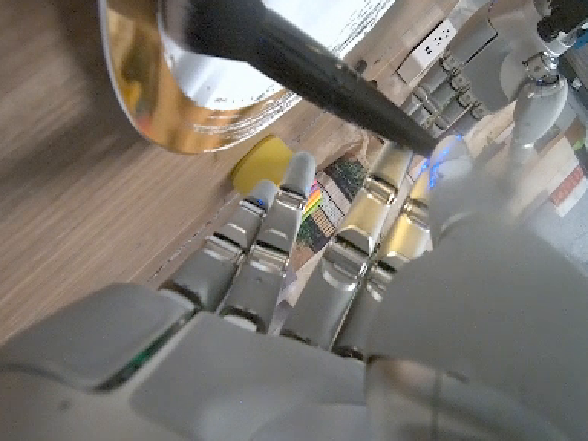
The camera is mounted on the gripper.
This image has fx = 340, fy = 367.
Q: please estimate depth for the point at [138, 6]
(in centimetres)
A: 10.7
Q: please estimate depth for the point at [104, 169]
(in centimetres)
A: 17.3
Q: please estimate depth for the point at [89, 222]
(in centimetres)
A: 20.2
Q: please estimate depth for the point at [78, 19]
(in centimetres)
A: 10.6
